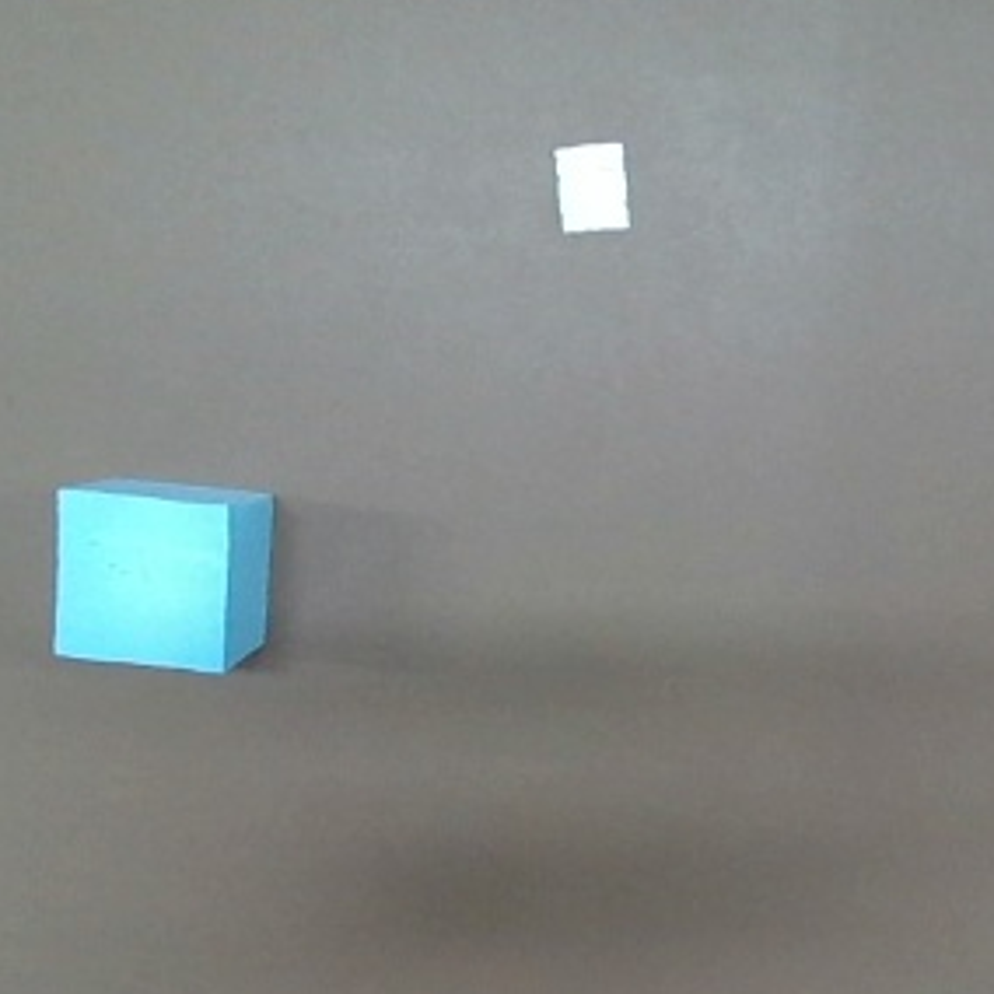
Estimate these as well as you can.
required jaw opening for the blue block at <166, 561>: 73 mm
